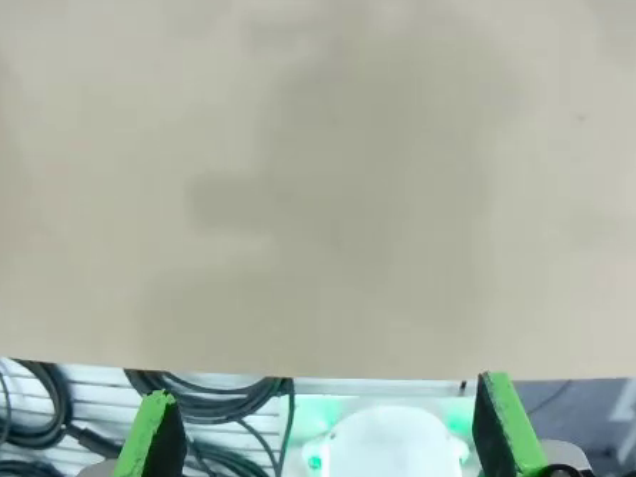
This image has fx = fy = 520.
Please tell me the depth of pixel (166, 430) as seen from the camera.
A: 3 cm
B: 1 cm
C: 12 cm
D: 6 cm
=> C
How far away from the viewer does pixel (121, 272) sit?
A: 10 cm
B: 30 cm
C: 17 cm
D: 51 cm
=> B
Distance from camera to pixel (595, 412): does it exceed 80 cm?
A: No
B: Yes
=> B
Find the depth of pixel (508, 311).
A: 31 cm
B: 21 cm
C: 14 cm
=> A
